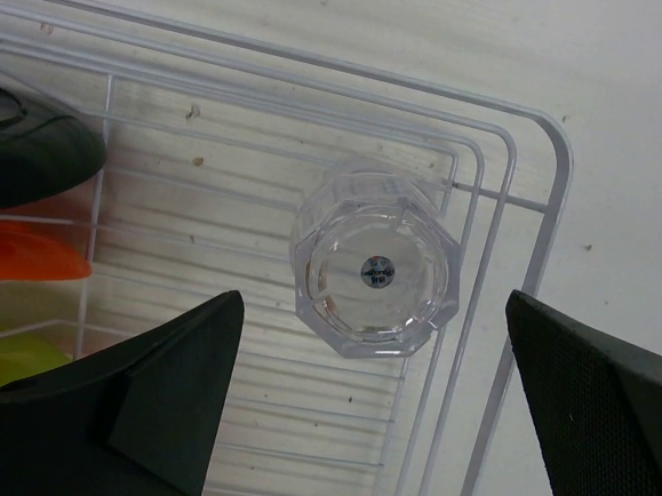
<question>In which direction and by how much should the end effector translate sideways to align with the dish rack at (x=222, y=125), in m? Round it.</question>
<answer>For the dish rack at (x=222, y=125): 0.09 metres left.</answer>
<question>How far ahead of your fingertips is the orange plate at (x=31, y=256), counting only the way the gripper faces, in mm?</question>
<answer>27 millimetres or so.</answer>
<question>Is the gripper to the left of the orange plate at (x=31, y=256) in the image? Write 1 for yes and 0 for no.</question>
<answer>0</answer>
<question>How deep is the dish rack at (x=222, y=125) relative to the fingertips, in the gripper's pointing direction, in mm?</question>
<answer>About 131 millimetres, forward only.</answer>
